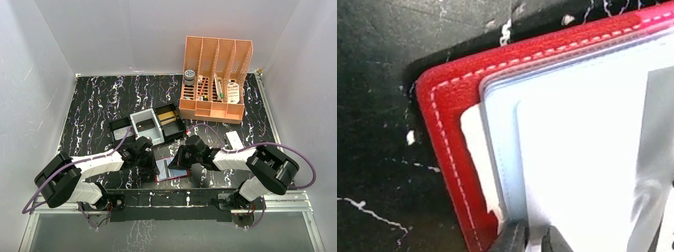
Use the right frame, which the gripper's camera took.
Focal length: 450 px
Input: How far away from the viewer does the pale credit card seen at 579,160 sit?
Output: 12.9 cm or so.
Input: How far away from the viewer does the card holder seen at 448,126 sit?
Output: 11.2 cm or so.
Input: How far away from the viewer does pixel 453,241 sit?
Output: 14.1 cm or so.
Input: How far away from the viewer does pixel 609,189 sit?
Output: 14.0 cm or so.
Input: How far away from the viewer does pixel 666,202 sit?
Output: 15.7 cm or so.
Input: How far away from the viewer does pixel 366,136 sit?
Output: 10.9 cm or so.
